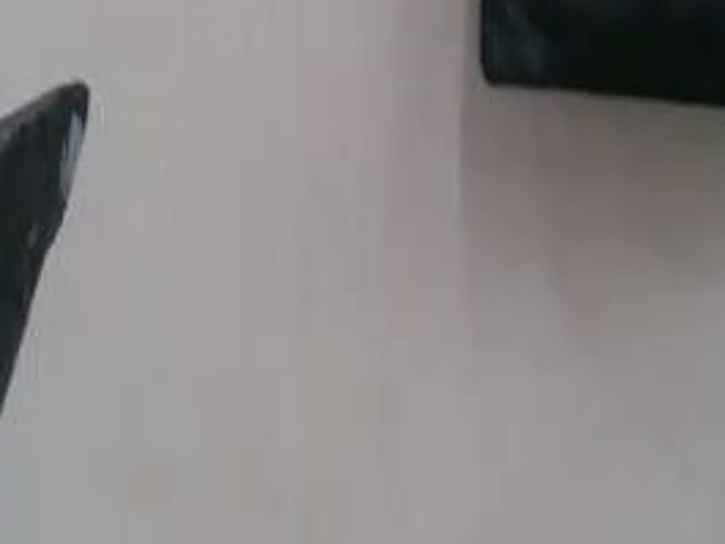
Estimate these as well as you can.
Operator: Work out whether pixel (343,4) or pixel (75,493) is the more distant one. Answer in a sentence.
Robot: It would be pixel (75,493).
Operator: Checking: how far is pixel (176,247) from my camera right now? (Unit: mm) Tell me briefly.
Robot: Close to 361 mm.
Operator: how about pixel (460,9), is it farther than 800 mm from the camera
True or false?
Robot: False
Operator: need distance pixel (597,381) to pixel (261,474)
(Unit: mm) Tell me briefly.
Robot: 156 mm
Operator: Distance between pixel (75,493) and pixel (460,9) please
(Unit: mm) Tell me briefly.
Robot: Best guess: 227 mm.
Operator: Roughly how far is pixel (176,247) from pixel (58,58) in the actual scene? (Unit: mm) Tell me briefly.
Robot: ~74 mm
Operator: Depth of pixel (597,381) from the viewer? (Unit: mm) Answer in a sentence.
Robot: It's 416 mm away.
